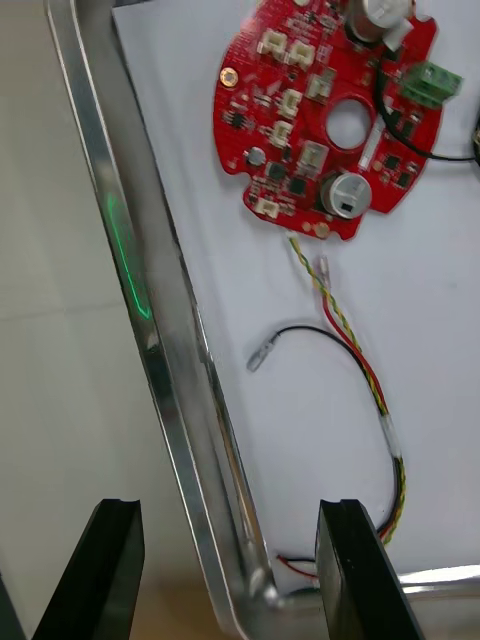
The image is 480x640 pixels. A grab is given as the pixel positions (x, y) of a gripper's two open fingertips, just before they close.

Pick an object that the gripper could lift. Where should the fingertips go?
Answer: [[333, 243], [345, 141]]

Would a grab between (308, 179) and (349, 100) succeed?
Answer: No

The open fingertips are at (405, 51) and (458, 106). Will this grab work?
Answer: Yes

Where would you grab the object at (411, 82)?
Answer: [[403, 128], [450, 43]]

